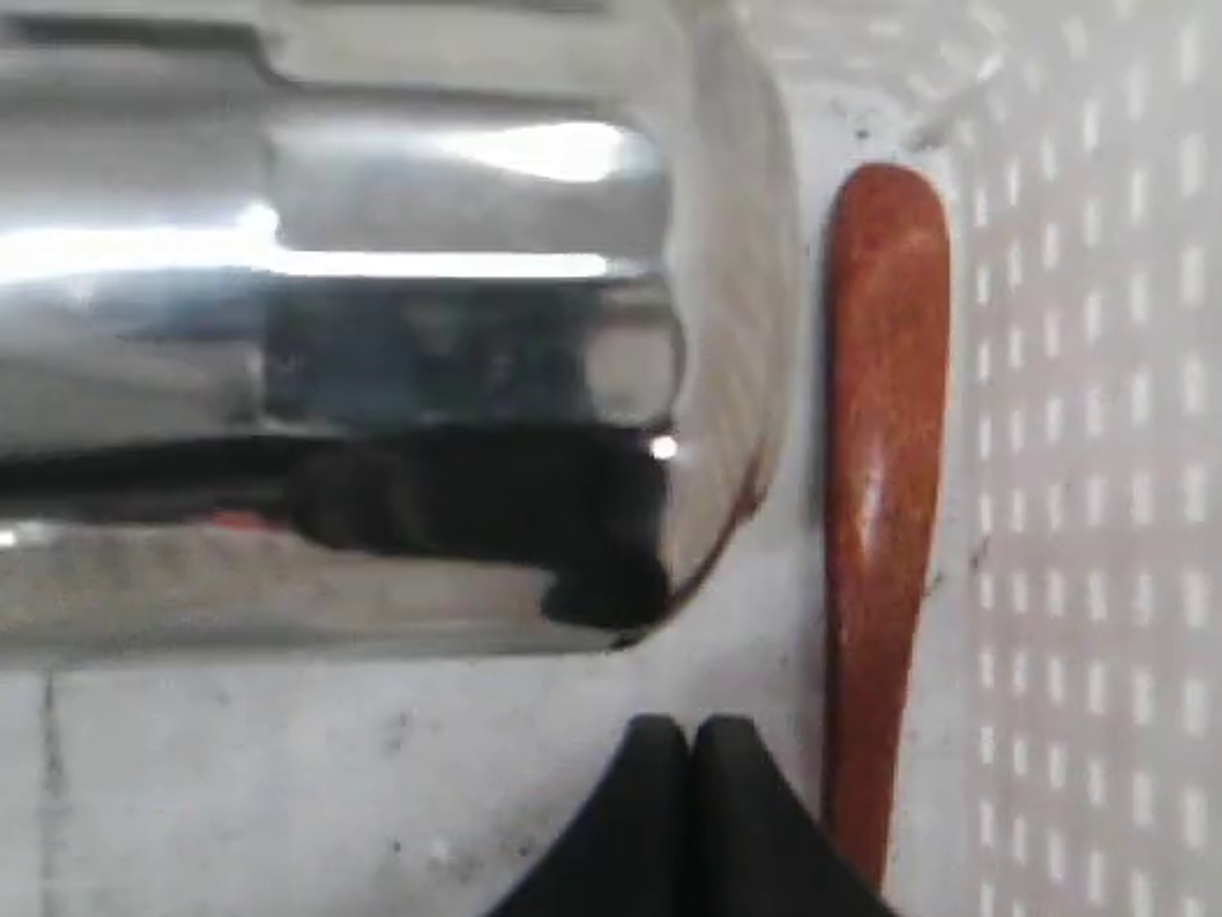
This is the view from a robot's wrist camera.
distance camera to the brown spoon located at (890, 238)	13.9 cm
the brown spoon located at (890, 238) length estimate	8.6 cm
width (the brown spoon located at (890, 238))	1.2 cm
